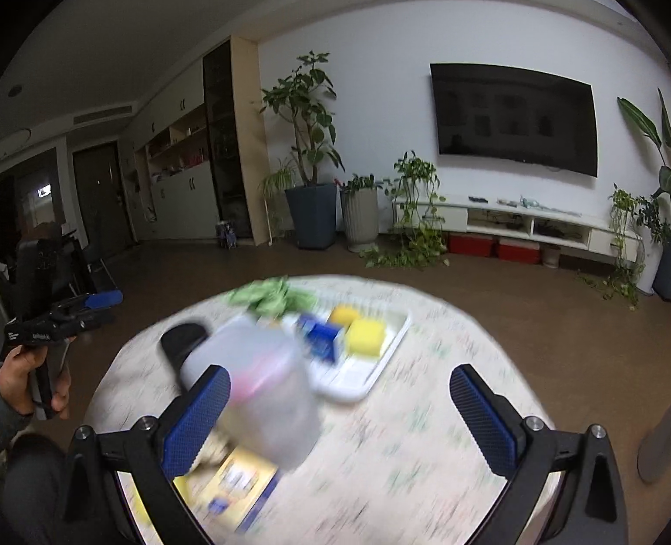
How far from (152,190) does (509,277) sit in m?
4.52

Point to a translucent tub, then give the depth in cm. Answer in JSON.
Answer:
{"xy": [260, 380], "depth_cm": 18.5}

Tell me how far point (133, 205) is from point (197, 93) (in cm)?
272.5

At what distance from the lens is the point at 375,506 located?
0.564 feet

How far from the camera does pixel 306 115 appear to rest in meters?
2.00

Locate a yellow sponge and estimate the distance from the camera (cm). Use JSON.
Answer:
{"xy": [365, 336], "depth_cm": 37.4}

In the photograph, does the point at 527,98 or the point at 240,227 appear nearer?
the point at 527,98

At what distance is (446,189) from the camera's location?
189.4 centimetres

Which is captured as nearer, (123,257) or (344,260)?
(344,260)

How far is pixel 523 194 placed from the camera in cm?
160.9

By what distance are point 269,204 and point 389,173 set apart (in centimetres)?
120.9

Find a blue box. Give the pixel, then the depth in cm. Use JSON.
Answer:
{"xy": [320, 336], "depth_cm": 35.1}

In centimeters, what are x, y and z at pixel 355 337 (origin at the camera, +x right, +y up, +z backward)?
(2.9, -9.3, -37.6)

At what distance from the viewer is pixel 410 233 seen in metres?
1.83

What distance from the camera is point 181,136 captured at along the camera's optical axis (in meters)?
2.75

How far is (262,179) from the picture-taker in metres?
2.52

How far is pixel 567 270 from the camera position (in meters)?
1.45

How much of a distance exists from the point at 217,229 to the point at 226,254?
367mm

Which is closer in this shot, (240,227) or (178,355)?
(178,355)

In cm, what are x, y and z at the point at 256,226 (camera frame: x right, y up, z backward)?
(-78.7, 47.0, -257.2)

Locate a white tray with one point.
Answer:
(360, 380)
